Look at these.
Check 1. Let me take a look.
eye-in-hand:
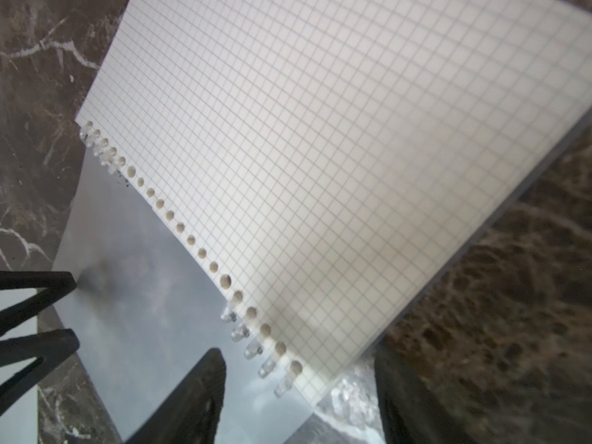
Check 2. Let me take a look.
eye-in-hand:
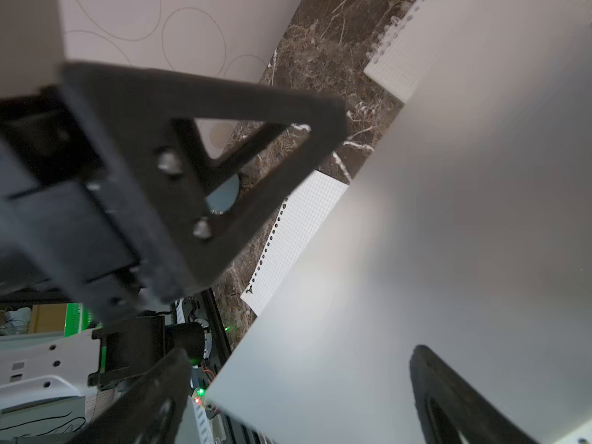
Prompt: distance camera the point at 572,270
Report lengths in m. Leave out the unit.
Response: 0.159

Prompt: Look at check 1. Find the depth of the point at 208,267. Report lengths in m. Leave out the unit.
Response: 0.132

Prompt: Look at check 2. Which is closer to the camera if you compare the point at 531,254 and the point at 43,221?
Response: point at 43,221

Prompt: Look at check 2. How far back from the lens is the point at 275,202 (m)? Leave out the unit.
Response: 0.096

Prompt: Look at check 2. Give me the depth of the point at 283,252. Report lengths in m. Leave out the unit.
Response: 0.337

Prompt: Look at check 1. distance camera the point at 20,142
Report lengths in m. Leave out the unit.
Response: 0.231

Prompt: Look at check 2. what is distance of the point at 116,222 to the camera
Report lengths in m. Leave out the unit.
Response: 0.069

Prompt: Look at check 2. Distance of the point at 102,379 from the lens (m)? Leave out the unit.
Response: 0.291

